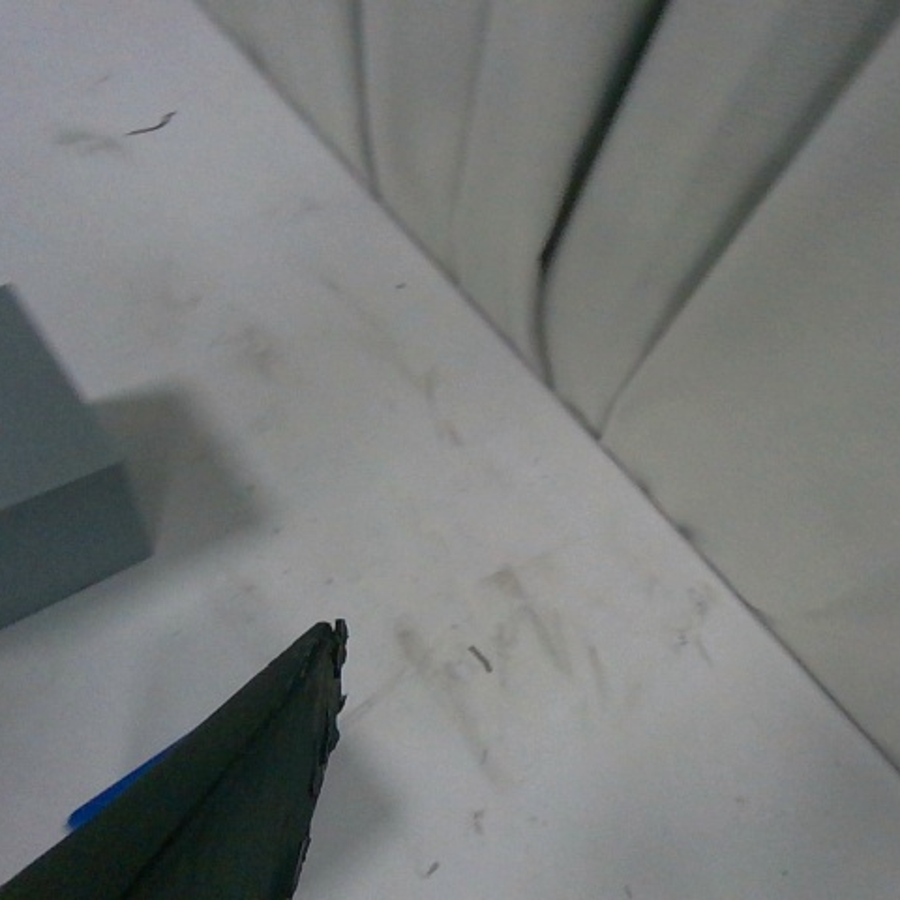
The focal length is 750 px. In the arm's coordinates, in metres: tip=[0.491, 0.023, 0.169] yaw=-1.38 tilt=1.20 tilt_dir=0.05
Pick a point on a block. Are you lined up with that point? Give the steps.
Block: pixel (51, 524)
Spot straight below the gripper: (358, 877)
Offset right in the image ~ -0.130 m
Offset up in the image ~ 0.092 m
Image right, in the arm's axes = (cos(yaw), sin(yaw)) = (cos(-1.38), sin(-1.38)) = (0.190, -0.982)
Image up, in the arm's axes = (-sin(yaw), cos(yaw)) = (0.982, 0.190)
Move = offset right * image right + offset up * image up = -0.130 * (0.190, -0.982) + 0.092 * (0.982, 0.190) = (0.066, 0.145) m
Goal = tip + move = (0.491, 0.023) + (0.066, 0.145) = (0.557, 0.168) m
Distance to move = sqrt(0.066**2 + 0.145**2) = 0.159 m
Lined up (within 0.02 m)? 0.159 >= 0.02, so no
